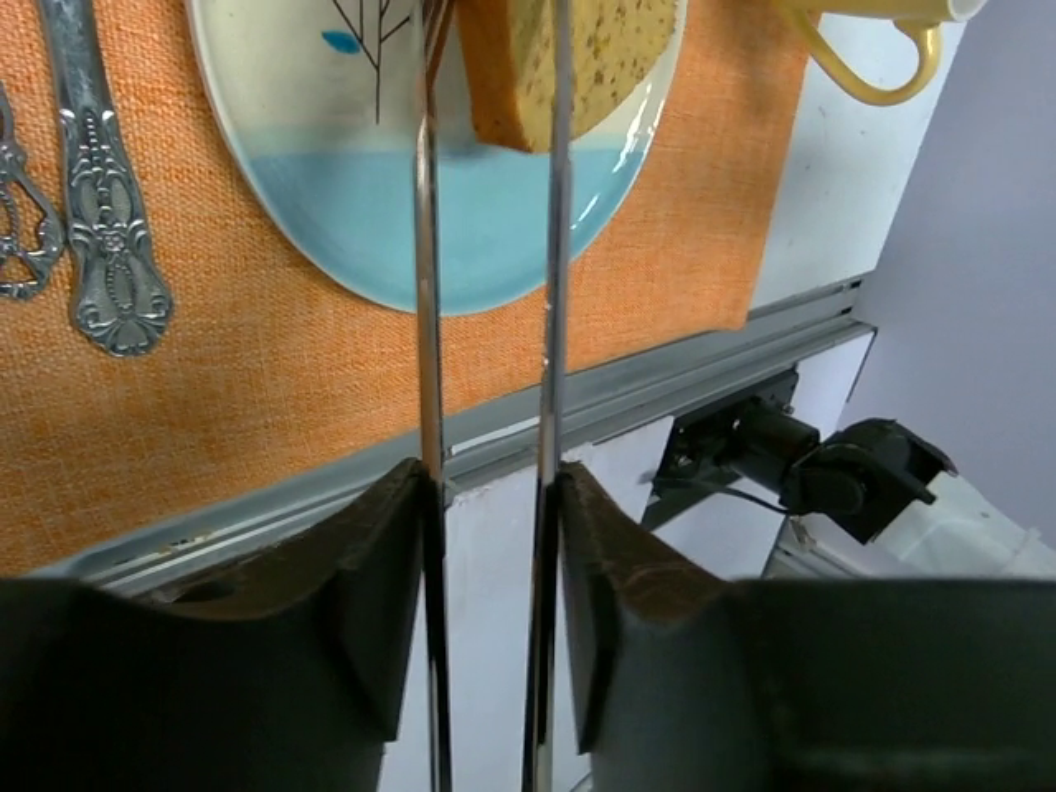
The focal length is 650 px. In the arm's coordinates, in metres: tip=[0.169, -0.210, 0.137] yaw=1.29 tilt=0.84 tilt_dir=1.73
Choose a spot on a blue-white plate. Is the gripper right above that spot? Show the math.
Blue-white plate: at (309, 99)
Spot straight below the gripper: (258, 324)
Gap right in the image ≈ 0.027 m
Gap up in the image ≈ 0.068 m
Image right, in the arm's axes = (cos(yaw), sin(yaw)) = (cos(1.29), sin(1.29)) = (0.277, 0.961)
Image up, in the arm's axes = (-sin(yaw), cos(yaw)) = (-0.961, 0.277)
Move = gap right × image right + gap up × image up = 0.027 × (0.277, 0.961) + 0.068 × (-0.961, 0.277) = (-0.058, 0.045) m
Target = tip + move = (0.169, -0.210) + (-0.058, 0.045) = (0.111, -0.165) m
Distance to move = √((-0.058)² + 0.045²) = 0.073 m
Lined up (within 0.02 m)? 0.073 ≥ 0.02, so no
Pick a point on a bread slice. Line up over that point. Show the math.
Bread slice: at (621, 37)
Spot straight below the gripper: (258, 324)
Gap right in the image ≈ 0.142 m
Gap up in the image ≈ 0.082 m
Image right, in the arm's axes = (cos(yaw), sin(yaw)) = (cos(1.29), sin(1.29)) = (0.277, 0.961)
Image up, in the arm's axes = (-sin(yaw), cos(yaw)) = (-0.961, 0.277)
Move = gap right × image right + gap up × image up = 0.142 × (0.277, 0.961) + 0.082 × (-0.961, 0.277) = (-0.039, 0.159) m
Target = tip + move = (0.169, -0.210) + (-0.039, 0.159) = (0.130, -0.051) m
Distance to move = √((-0.039)² + 0.159²) = 0.164 m
Lined up before the move (within 0.02 m)? 0.164 ≥ 0.02, so no
